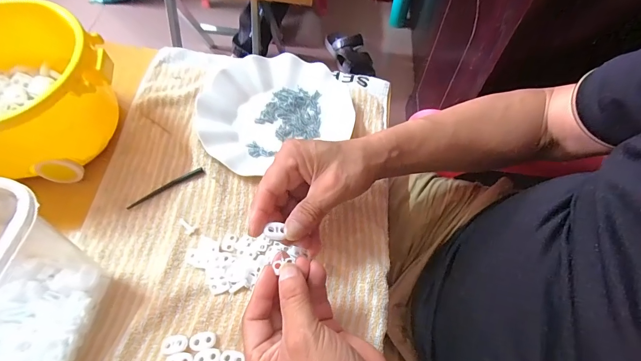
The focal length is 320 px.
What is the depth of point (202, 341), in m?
0.29
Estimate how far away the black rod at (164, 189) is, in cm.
35.6
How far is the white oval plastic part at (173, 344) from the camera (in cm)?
29.0
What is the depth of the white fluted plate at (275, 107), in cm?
39.5
